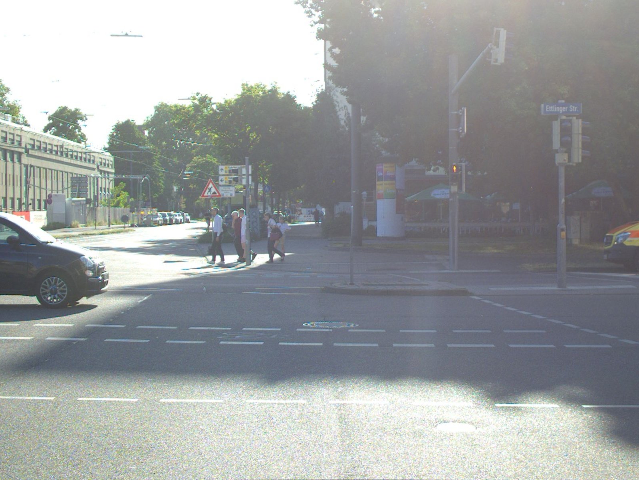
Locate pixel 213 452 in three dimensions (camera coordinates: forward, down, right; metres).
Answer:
(9.08, 1.40, -0.70)

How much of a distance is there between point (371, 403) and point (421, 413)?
0.76m

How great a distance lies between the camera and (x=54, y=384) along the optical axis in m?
12.4

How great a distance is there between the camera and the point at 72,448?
9.16 metres

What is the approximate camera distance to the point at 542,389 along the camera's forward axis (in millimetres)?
12655

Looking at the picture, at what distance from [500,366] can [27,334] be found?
6.18m

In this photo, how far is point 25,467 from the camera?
8.45 meters

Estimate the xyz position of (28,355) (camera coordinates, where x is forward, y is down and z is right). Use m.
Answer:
(14.70, 1.23, -3.11)

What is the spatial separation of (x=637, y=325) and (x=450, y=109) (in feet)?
98.7

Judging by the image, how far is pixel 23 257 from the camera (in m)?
21.3

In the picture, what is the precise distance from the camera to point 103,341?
53.8ft

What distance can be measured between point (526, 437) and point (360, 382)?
322 centimetres

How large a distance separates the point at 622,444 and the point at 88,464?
12.3 ft

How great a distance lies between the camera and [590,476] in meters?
8.56

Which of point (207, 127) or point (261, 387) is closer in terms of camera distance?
point (261, 387)

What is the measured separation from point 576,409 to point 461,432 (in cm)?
168

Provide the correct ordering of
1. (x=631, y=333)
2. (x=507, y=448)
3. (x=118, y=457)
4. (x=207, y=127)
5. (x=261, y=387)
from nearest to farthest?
1. (x=118, y=457)
2. (x=507, y=448)
3. (x=261, y=387)
4. (x=631, y=333)
5. (x=207, y=127)

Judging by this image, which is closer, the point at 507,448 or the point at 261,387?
the point at 507,448

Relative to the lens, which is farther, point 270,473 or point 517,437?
point 517,437

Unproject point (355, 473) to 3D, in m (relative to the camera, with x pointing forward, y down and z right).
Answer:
(8.41, 1.42, 0.22)

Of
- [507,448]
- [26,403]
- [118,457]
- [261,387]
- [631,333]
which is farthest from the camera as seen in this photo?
[631,333]

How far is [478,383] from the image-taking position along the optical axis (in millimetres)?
13022

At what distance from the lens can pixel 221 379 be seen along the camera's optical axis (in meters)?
12.9
